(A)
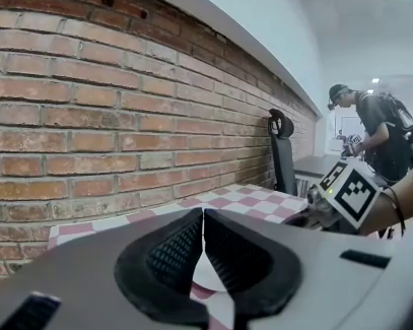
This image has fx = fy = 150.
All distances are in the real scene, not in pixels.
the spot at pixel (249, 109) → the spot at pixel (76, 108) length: 772mm
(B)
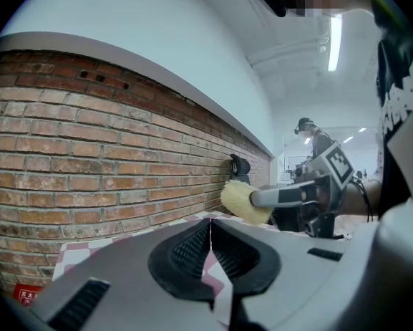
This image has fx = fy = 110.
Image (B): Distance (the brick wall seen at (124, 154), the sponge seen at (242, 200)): 449mm
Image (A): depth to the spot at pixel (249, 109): 791mm
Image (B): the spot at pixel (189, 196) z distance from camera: 619mm
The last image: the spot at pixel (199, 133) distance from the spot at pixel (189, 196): 402mm
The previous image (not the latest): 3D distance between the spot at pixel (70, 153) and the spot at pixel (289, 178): 990mm
